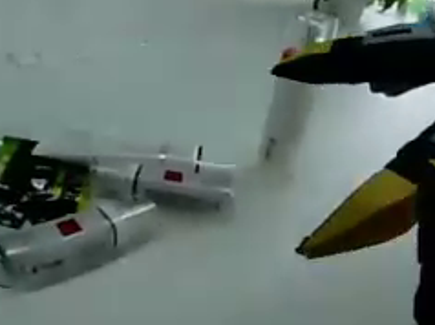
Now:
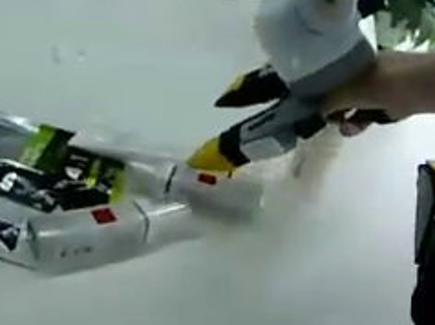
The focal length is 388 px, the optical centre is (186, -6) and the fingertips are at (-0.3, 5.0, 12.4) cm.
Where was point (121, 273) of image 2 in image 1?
[94, 282]
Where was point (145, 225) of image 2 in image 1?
[113, 231]
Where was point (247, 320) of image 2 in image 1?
[227, 318]
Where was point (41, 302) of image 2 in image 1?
[19, 320]
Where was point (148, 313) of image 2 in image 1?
[126, 320]
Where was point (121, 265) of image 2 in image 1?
[93, 274]
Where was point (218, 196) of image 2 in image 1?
[185, 192]
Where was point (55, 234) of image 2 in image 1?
[24, 251]
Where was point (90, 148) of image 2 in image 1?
[54, 156]
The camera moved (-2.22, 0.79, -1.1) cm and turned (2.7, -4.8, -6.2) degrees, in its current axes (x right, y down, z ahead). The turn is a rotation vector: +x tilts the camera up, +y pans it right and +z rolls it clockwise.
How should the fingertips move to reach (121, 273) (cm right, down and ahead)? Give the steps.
In image 1: (94, 282)
Lens distortion: too large to triangulate
Estimated depth ≈ 21.3 cm
Right of the camera ≈ -4.5 cm
Down from the camera ≈ 19.2 cm
Offset = (right, down, depth) - fingertips = (-4.5, 19.2, 21.3) - (-0.3, 5.0, 12.4) = (-4.2, 14.2, 8.9) cm
Between the fingers? no
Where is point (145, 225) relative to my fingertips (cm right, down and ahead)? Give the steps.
In image 1: (113, 231)
Lens distortion: too large to triangulate
Estimated depth ≈ 24.3 cm
Right of the camera ≈ -3.0 cm
Down from the camera ≈ 16.7 cm
Offset = (right, down, depth) - fingertips = (-3.0, 16.7, 24.3) - (-0.3, 5.0, 12.4) = (-2.7, 11.7, 11.9) cm
Between the fingers? no
